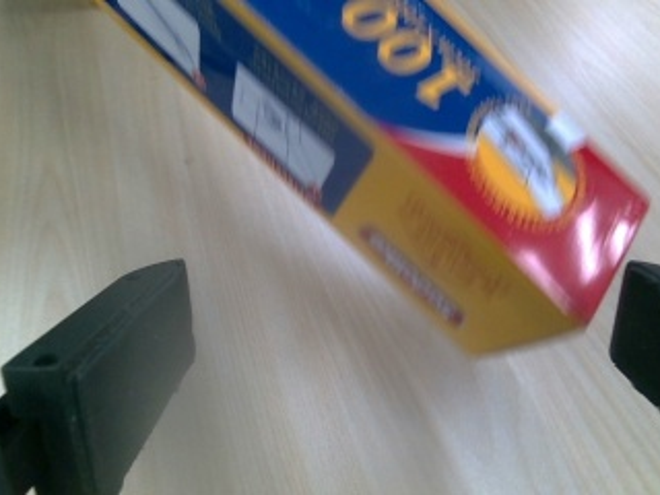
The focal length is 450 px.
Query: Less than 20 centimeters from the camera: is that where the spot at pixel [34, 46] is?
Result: No.
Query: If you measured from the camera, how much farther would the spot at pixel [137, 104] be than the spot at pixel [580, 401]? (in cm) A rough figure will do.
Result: 10 centimeters.
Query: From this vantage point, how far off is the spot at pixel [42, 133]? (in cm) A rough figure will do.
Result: 29 centimeters.
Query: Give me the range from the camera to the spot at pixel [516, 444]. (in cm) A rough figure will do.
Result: 19 centimeters.
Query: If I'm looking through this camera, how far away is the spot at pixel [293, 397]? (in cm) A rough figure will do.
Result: 20 centimeters.
